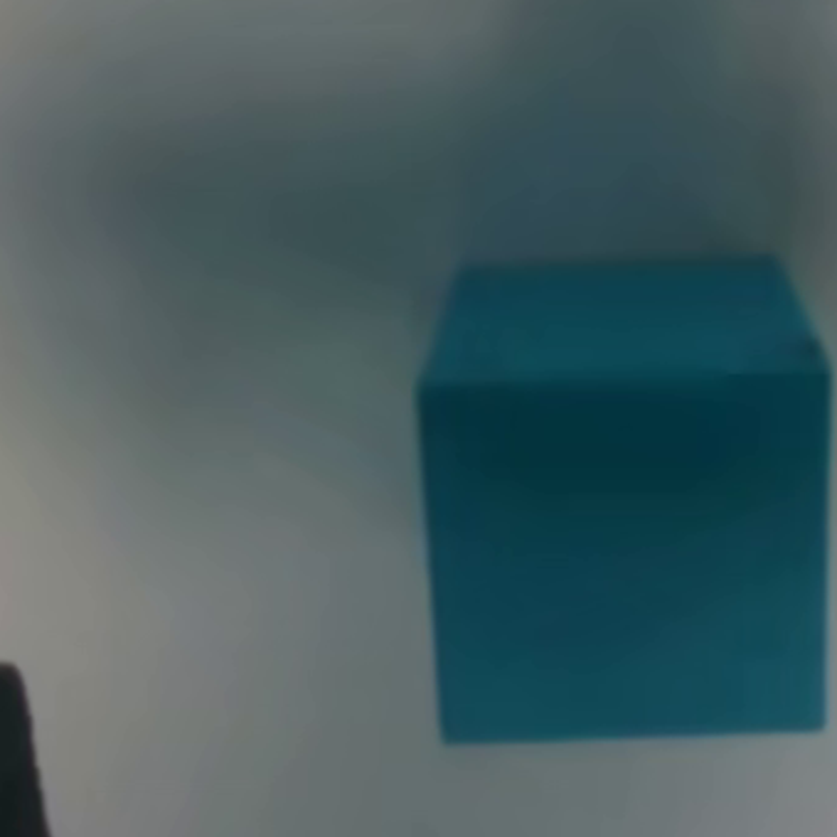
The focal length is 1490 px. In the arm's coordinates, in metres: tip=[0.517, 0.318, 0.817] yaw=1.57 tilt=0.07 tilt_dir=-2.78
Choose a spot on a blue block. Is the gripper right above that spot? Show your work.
Blue block: at (626, 419)
Spot straight below the gripper: (621, 552)
Offset right in the picture ≈ 0.000 m
Offset up in the picture ≈ 0.014 m
Picture right, in the arm's axes = (cos(yaw), sin(yaw)) = (cos(1.57), sin(1.57)) = (0.001, 1.000)
Picture up, in the arm's axes = (-sin(yaw), cos(yaw)) = (-1.000, 0.001)
Move = offset right * picture right + offset up * picture up = 0.000 * (0.001, 1.000) + 0.014 * (-1.000, 0.001) = (-0.014, 0.000) m
Goal = tip + move = (0.517, 0.318) + (-0.014, 0.000) = (0.503, 0.318) m
Distance to move = sqrt((-0.014)^2 + 0.000^2) = 0.014 m
Lined up (within 0.02 m)? 0.014 < 0.02, so yes
